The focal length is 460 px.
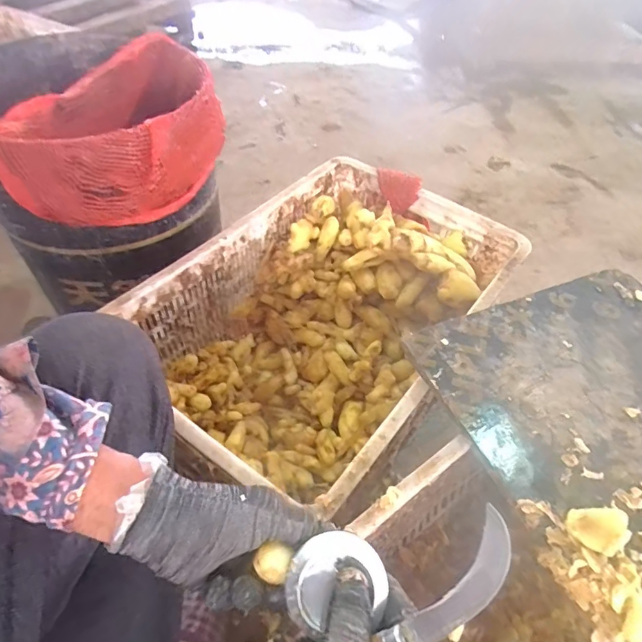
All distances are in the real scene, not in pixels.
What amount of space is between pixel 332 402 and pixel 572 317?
1.140 feet

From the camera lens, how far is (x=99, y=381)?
36.2 centimetres

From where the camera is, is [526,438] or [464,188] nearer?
[526,438]

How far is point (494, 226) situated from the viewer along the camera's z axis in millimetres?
693

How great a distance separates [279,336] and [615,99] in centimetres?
184.3

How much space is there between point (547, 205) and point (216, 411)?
3.364 feet

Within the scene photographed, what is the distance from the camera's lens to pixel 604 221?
3.902ft

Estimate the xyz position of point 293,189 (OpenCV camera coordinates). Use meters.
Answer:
(-0.043, -0.206, 0.726)

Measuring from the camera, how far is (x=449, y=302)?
0.646m

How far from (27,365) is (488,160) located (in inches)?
52.39

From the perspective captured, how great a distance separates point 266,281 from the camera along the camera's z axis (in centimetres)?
76.4

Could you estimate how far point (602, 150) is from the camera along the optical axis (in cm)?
143.1

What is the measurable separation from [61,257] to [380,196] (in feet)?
1.645

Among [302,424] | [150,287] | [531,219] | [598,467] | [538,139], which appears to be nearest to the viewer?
[598,467]

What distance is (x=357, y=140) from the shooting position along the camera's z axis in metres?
1.500

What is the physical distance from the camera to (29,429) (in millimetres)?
295

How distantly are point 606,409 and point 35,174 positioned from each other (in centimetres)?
65.7

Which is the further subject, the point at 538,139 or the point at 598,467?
the point at 538,139

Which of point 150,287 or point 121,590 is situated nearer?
point 121,590

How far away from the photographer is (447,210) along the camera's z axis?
725 mm

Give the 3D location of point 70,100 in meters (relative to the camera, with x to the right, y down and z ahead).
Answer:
(-0.343, -0.302, 0.635)

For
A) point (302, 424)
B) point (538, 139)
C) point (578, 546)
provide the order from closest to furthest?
point (578, 546) < point (302, 424) < point (538, 139)

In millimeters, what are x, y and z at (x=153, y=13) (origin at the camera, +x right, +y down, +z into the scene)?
(-615, -1128, 1698)
